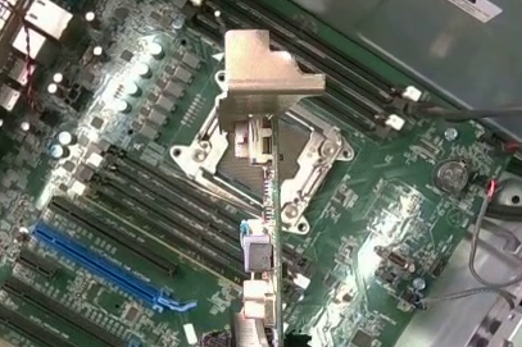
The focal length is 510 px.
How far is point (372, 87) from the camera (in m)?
0.322
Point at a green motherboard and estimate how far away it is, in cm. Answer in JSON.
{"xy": [94, 258], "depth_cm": 32.1}
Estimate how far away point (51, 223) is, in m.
0.324
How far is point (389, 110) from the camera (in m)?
0.319
